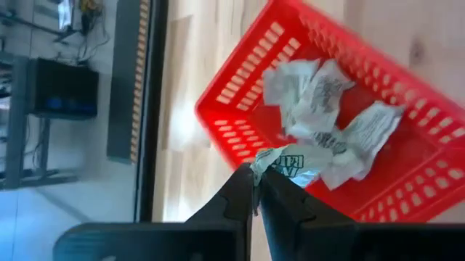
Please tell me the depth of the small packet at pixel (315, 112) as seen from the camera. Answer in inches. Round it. Along the camera's viewing axis, the small packet at pixel (315, 112) is 6 inches out.
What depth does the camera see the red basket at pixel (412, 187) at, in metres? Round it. The red basket at pixel (412, 187) appears at a camera distance of 0.14 metres.
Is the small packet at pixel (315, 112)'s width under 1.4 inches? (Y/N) Y
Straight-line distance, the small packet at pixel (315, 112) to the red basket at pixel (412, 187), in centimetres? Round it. The red basket at pixel (412, 187) lies at a distance from the small packet at pixel (315, 112) of about 7 centimetres.
